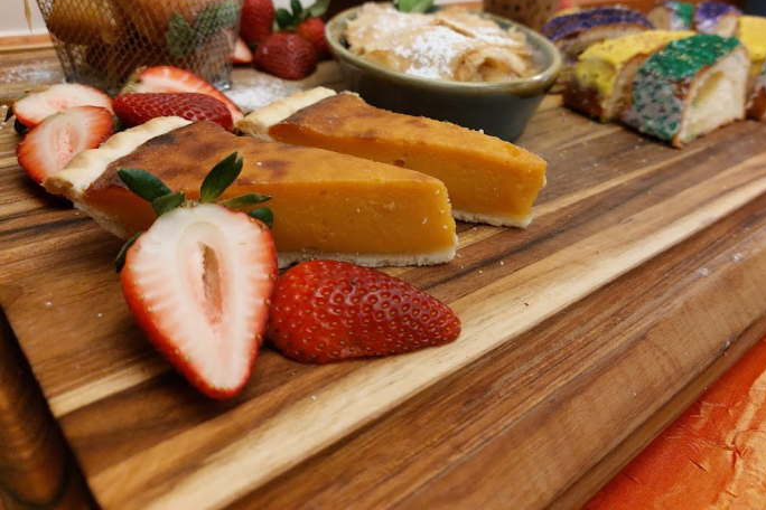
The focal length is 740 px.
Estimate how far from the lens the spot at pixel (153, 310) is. Maybe 18.8 cm.
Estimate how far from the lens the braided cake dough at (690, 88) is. Maybe 36.4 cm.
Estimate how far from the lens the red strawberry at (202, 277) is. Maybe 19.6 cm.
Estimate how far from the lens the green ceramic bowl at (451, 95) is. Maybe 31.2 cm.
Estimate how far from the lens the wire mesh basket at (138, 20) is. Maybe 31.5 cm.
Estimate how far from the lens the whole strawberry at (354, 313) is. Maybe 21.0 cm.
